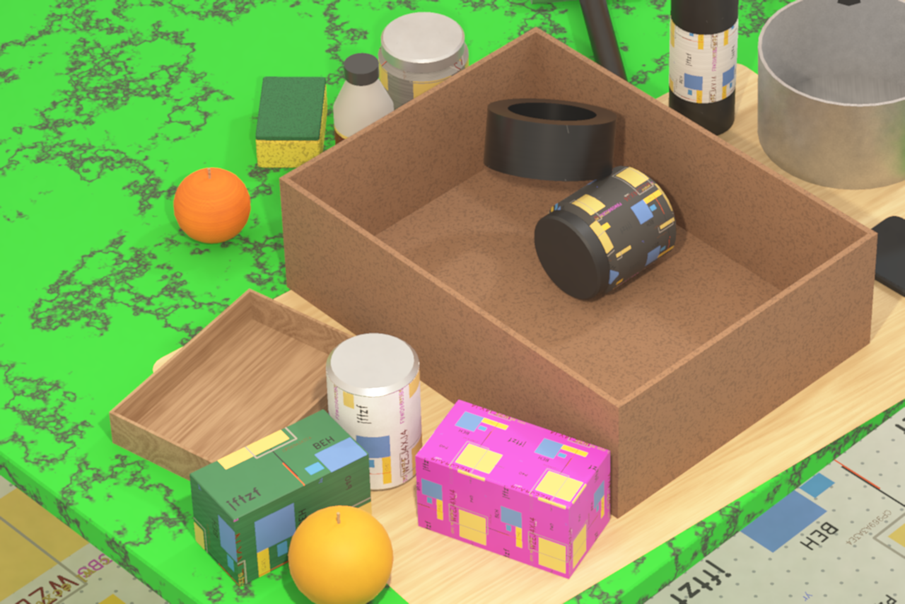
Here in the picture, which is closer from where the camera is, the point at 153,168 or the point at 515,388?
the point at 515,388

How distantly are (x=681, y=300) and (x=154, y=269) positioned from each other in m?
0.457

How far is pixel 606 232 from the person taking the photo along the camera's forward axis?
118.88 inches

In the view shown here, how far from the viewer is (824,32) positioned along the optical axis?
3268 mm

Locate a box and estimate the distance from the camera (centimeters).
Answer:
(276, 493), 279.8 centimeters

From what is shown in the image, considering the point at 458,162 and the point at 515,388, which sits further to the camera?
the point at 458,162

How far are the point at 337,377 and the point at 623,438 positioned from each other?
231 mm

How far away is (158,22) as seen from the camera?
3.392 meters

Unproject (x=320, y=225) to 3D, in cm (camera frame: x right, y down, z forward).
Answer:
(-11.0, -6.4, 300.6)

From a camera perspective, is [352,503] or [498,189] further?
[498,189]

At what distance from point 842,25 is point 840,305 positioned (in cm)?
39.7

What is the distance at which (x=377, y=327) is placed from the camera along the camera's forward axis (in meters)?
3.016

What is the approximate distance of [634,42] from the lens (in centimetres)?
335.2

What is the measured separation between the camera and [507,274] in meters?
3.101

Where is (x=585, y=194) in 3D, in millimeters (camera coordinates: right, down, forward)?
(112, -90, 3045)

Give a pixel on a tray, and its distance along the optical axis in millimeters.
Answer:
(229,386), 3000 millimeters

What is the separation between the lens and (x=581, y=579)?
9.266 ft

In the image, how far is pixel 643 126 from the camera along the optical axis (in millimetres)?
3113

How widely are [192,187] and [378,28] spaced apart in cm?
34.5
